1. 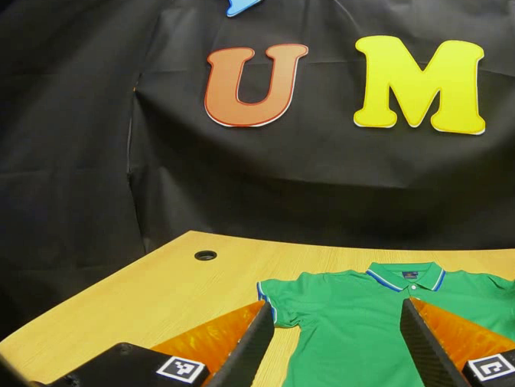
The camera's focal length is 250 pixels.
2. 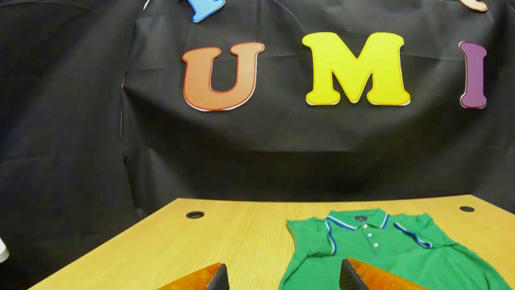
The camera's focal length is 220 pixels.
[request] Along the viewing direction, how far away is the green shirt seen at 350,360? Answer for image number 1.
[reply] 22.7 cm.
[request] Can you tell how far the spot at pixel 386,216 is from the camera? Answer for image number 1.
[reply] 53.5 cm.
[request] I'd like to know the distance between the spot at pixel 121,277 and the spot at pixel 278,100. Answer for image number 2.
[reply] 66.0 cm.
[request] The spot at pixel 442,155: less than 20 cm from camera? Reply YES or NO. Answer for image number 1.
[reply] NO.
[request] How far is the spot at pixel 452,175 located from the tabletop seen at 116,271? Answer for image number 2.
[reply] 100.2 cm.
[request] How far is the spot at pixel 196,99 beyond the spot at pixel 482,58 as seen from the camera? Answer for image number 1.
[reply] 37.7 cm.
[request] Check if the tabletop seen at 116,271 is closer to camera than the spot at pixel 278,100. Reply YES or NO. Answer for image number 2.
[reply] YES.
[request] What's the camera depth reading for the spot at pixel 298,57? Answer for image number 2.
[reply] 64.1 cm.
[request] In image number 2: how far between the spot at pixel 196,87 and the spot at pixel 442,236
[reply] 86.5 cm.
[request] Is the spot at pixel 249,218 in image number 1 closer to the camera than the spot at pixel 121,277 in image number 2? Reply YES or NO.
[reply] NO.
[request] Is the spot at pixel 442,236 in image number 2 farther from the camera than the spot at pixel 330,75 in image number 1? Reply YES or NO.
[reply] NO.
